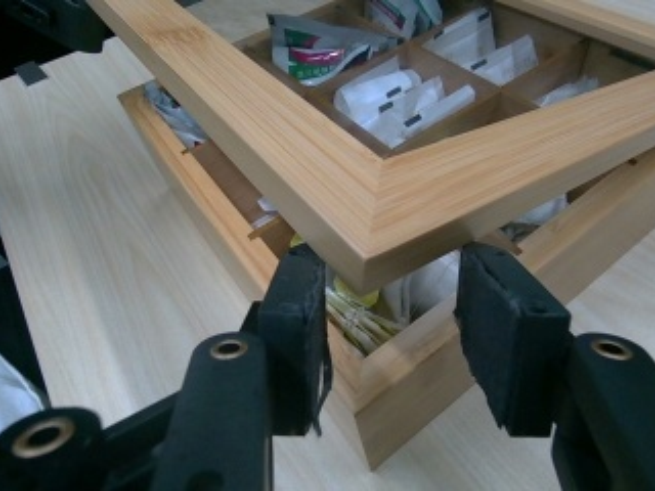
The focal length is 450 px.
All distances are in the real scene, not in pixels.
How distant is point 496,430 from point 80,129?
38.2cm

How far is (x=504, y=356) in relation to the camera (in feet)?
0.243

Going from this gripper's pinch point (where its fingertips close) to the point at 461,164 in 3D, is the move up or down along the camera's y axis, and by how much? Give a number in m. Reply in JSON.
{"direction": "up", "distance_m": 0.025}

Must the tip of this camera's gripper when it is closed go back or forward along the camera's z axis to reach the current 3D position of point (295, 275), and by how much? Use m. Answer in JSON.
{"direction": "back", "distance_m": 0.028}

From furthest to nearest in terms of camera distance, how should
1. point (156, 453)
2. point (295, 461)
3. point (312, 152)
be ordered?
1. point (295, 461)
2. point (312, 152)
3. point (156, 453)

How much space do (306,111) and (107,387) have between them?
0.599 feet

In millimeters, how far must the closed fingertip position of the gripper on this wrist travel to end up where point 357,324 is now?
50

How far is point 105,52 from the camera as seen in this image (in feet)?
1.533

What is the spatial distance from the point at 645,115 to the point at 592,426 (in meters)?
0.131

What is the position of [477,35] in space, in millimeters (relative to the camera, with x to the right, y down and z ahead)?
(93, -129, 268)

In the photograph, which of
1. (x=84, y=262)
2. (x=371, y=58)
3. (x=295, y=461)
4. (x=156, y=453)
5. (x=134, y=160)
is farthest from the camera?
(x=134, y=160)

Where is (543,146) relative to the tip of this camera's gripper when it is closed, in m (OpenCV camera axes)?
(0.043, -0.033, 0.004)

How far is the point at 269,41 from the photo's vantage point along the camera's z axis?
278mm

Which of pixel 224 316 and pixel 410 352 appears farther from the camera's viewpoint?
pixel 224 316

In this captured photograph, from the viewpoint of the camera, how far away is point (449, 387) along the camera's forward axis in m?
0.173

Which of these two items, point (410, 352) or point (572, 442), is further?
point (410, 352)

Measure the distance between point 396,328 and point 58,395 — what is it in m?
0.179

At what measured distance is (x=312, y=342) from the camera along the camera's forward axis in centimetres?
7.4

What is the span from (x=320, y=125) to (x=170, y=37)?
0.095m

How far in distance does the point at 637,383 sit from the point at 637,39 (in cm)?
22.5

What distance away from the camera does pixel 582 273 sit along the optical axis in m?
0.194

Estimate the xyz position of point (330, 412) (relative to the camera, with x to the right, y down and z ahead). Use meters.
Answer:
(0.002, 0.073, 0.196)

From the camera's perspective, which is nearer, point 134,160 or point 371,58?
point 371,58

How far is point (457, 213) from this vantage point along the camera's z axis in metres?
0.088

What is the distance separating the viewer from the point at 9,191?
0.341 meters

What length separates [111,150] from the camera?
35.7 cm

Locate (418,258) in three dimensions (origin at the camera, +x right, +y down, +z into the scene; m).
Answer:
(0.018, 0.003, 0.088)
